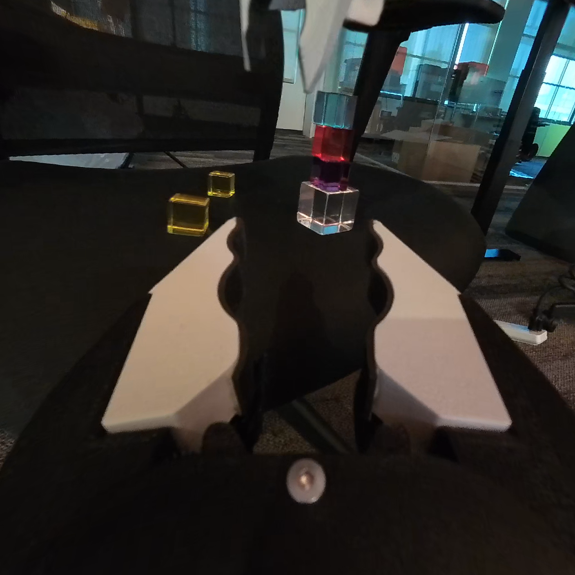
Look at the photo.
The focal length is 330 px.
The surface at 203,79 from the surface at 546,31, distance in centimeters? Use a full sentence.
The actual distance between the surface at 203,79 and the surface at 546,31 is close to 118.7 cm.
depth of the surface at 249,340
In centimeters, please. Use a full sentence.
The surface at 249,340 has a depth from the camera of 19.0 cm.
distance from camera to the surface at 10,400 in centimeters? Use a full sentence.
The surface at 10,400 sits 14.6 cm from the camera.
I'd like the distance from the camera to the surface at 565,432. In centimeters, please. Use a full sentence.
The camera sees the surface at 565,432 at a depth of 6.0 cm.
From the surface at 10,400, how far is the surface at 392,43 in centimeters? Use a full sentence.
Going straight from the surface at 10,400 to the surface at 392,43 covers 61.2 cm.
hey which is further back, the surface at 546,31 or the surface at 41,188
Use a full sentence.
Between the surface at 546,31 and the surface at 41,188, the more distant from the lens is the surface at 546,31.
For this image, determine the depth of the surface at 203,79. In centimeters, please. Use a full sentence.
The distance from the camera to the surface at 203,79 is 53.0 cm.
From the camera's point of view, is the surface at 392,43 more than 80 cm away?
No
